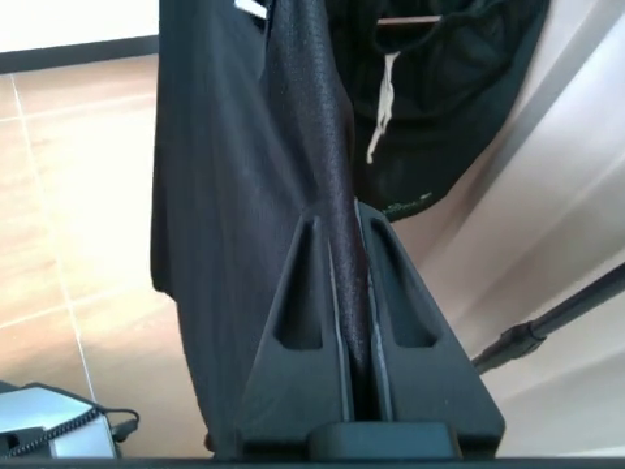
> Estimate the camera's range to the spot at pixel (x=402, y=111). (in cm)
56.4 cm.
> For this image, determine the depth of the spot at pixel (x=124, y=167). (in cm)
135.9 cm.
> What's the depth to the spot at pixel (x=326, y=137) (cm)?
10.6 cm.
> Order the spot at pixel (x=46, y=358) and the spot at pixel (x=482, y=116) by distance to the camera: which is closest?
The spot at pixel (x=482, y=116).
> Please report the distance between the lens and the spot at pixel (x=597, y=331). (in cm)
69.2 cm.
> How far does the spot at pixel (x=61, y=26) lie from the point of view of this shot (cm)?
146.1 cm.
